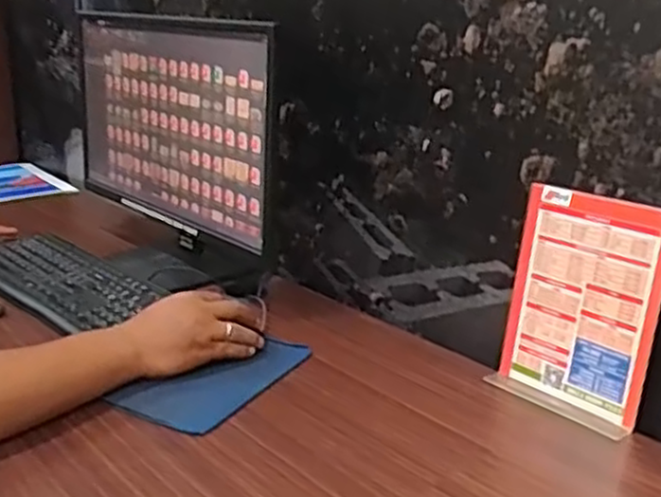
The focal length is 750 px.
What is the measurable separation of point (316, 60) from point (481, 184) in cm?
29.7

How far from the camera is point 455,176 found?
86.4cm

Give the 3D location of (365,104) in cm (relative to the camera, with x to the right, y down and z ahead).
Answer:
(4.3, -17.9, 93.8)

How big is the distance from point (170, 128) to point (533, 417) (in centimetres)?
60.8

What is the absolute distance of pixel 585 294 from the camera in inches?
29.49

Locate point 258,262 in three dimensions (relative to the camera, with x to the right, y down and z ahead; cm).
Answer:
(-10.8, 2.0, 111.3)

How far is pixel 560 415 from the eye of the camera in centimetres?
77.1

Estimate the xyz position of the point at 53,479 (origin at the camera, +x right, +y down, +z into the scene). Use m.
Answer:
(-0.230, 0.192, 0.620)

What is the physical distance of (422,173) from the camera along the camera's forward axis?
90.0 centimetres

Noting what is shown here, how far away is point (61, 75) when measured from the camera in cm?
160.6

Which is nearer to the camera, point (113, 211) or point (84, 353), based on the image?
point (84, 353)

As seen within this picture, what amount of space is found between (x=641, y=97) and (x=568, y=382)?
0.941 feet

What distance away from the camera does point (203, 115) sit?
98.6cm

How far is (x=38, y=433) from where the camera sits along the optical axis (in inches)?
27.15

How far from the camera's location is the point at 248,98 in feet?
2.950

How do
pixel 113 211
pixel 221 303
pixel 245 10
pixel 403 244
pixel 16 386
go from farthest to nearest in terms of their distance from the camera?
pixel 113 211 > pixel 245 10 > pixel 403 244 > pixel 221 303 > pixel 16 386

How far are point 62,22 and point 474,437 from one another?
125.4 cm

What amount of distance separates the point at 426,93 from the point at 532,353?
311 mm

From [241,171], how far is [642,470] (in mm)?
546

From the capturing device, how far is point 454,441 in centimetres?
70.8

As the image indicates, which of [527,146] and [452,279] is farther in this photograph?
[452,279]

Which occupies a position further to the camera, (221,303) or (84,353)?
(221,303)

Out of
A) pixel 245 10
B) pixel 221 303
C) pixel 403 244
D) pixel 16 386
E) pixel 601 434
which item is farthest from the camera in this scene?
pixel 245 10
